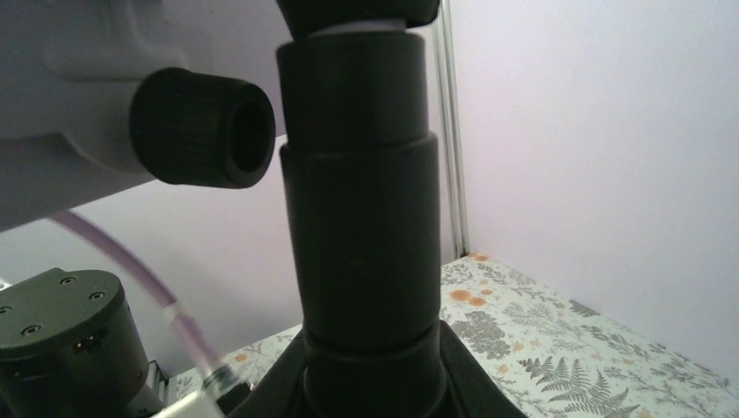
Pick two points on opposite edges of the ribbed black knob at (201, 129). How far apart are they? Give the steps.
Physical size ≈ 2.2 cm
Edges: (197, 184), (206, 75)
Size in the image = √((206 − 197)² + (184 − 75)²) = 109 px
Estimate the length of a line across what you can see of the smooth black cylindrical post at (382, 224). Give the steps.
Physical size ≈ 2.4 cm
Edges: (291, 229), (439, 222)
Size in the image = √((439 − 291)² + (229 − 222)²) = 148 px
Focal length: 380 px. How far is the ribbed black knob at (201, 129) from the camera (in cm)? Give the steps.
Depth = focal length × physical size ÷ size in the image = 380 × 2.2 ÷ 109 = 7.7 cm
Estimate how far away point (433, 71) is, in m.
0.826
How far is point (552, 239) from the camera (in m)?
0.710
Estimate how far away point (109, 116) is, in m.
0.071
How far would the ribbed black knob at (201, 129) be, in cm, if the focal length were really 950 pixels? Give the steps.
Depth = focal length × physical size ÷ size in the image = 950 × 2.2 ÷ 109 = 19.2 cm
